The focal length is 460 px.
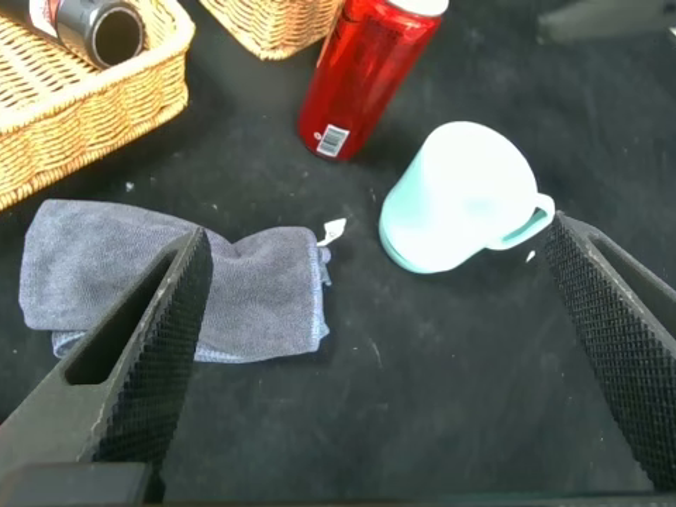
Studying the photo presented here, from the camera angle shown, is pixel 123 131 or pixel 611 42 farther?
pixel 611 42

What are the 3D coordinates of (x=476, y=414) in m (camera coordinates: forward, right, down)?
(0.313, 0.096, 0.111)

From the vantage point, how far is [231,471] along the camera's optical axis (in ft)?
0.847

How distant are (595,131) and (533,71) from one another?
0.305ft

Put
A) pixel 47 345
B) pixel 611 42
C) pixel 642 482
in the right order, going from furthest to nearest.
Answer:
pixel 611 42, pixel 642 482, pixel 47 345

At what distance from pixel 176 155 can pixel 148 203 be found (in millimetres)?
43

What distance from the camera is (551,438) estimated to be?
32.3 cm

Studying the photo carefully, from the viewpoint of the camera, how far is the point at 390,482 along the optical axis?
27.3 cm

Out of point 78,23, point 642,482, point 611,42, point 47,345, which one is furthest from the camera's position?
point 611,42

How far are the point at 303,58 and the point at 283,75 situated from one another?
30 mm

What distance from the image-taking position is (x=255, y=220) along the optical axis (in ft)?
1.046

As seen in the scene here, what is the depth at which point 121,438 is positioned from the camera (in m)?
0.071

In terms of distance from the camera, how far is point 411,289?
337mm

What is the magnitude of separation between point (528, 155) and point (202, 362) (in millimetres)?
349

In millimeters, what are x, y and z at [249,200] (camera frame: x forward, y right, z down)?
(323, -62, -37)

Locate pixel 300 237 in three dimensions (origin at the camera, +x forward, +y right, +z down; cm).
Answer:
(28.1, -2.3, -1.0)

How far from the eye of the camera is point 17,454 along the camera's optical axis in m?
0.063

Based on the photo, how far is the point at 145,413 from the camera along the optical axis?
0.264ft

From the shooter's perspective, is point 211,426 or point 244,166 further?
point 244,166

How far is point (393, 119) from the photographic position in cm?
40.0

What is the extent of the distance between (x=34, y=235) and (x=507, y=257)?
0.331 meters

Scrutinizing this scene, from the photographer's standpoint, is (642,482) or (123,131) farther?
(642,482)

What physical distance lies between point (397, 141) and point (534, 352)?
20.4 centimetres
